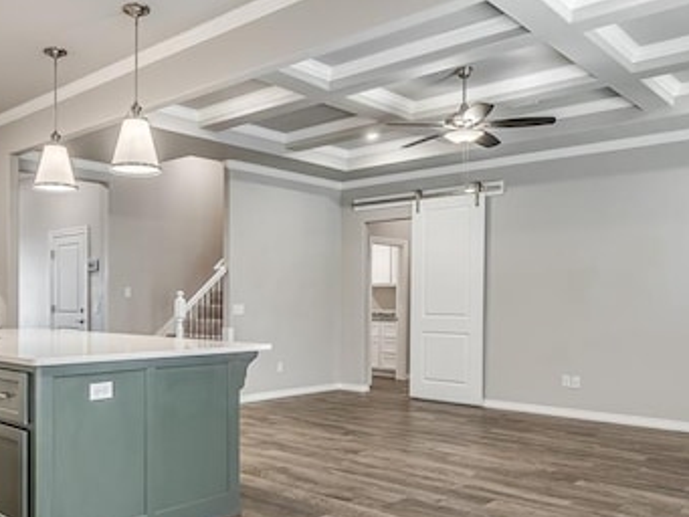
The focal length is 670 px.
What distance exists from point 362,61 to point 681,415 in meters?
4.42

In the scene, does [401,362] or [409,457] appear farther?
[401,362]

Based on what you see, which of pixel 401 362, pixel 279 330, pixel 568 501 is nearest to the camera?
pixel 568 501

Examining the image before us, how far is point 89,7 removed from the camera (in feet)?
12.5

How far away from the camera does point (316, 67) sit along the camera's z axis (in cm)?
480

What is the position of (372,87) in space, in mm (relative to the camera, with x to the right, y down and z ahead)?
(181, -1278, 5234)

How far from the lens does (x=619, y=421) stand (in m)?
6.91

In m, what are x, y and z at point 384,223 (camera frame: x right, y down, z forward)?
(0.51, -0.48, 9.72)

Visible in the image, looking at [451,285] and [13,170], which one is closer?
[13,170]

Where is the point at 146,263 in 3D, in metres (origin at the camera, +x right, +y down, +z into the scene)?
(-2.46, 0.06, 8.04)

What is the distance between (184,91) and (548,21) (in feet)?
7.03

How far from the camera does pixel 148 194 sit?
8.13 m

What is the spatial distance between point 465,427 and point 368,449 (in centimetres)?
146

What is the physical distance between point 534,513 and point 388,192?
5197 millimetres

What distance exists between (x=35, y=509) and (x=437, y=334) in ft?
19.4

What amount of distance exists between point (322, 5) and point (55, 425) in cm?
249

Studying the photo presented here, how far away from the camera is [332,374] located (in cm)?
870

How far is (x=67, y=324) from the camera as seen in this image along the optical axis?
724cm

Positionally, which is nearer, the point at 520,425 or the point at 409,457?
the point at 409,457

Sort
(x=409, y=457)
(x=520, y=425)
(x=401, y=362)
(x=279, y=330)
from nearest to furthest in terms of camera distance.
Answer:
(x=409, y=457) → (x=520, y=425) → (x=279, y=330) → (x=401, y=362)

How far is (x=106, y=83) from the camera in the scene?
485 centimetres

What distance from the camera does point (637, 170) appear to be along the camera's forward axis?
6.99 meters

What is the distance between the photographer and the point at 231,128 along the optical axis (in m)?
6.19
